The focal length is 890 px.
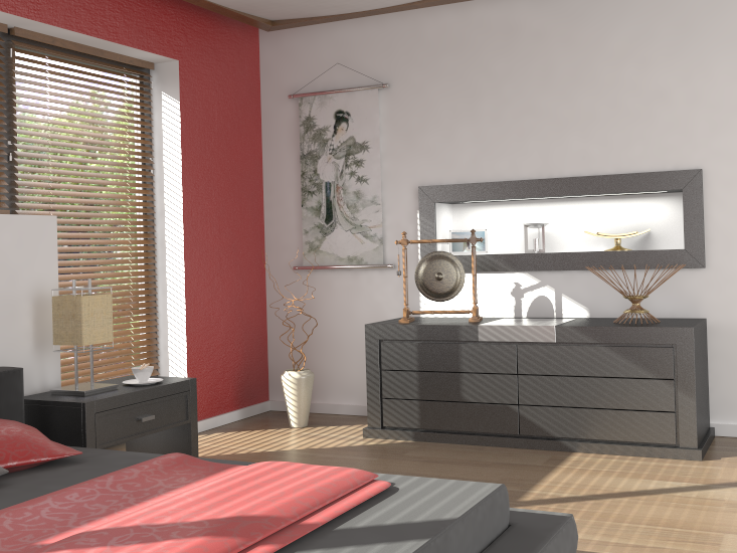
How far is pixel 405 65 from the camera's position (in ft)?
17.2

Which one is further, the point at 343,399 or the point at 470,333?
the point at 343,399

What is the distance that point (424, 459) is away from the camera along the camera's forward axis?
4259 mm

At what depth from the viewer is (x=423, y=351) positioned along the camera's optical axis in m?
4.65

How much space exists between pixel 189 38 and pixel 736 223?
10.4 ft

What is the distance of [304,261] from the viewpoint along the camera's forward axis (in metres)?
5.61

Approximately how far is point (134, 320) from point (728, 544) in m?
3.26

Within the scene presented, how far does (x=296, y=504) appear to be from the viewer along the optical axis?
232 centimetres

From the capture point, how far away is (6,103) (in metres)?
4.25

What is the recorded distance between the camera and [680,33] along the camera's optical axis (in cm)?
452

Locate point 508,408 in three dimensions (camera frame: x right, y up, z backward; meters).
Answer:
(0.70, -0.66, -4.45)

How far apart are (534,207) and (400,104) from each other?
1.00 m

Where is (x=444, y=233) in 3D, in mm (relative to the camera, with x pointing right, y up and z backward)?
(458, 256, -5314)

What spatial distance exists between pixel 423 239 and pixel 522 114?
36.4 inches

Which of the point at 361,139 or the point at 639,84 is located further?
the point at 361,139

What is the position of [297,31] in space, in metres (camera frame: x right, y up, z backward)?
(-0.45, 1.54, -5.59)

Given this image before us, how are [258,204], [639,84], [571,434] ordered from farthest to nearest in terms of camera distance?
[258,204]
[639,84]
[571,434]

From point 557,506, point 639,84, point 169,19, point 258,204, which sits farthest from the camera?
point 258,204

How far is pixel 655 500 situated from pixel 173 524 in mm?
2039

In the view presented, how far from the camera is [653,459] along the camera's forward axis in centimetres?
407

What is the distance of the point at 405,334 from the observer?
185 inches

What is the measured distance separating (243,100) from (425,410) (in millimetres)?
2284
